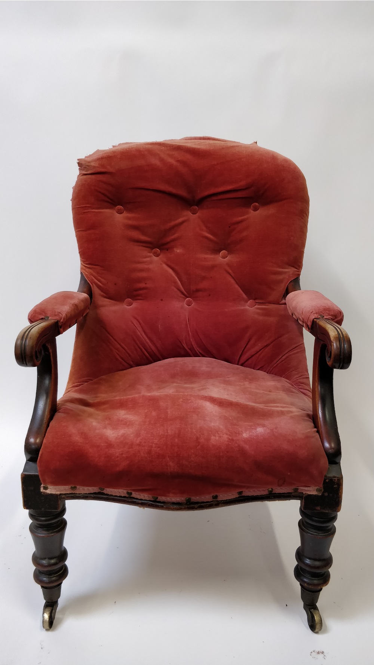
Side to side, the width of the mahogany chair frame near (310, 506) is about 59 cm.
Side to side, the width of the buttoned chair back near (190, 257) is about 54 cm.
From the camera's viewpoint, the farther of the seat cushion near (183, 435) and the buttoned chair back near (190, 257) is the buttoned chair back.
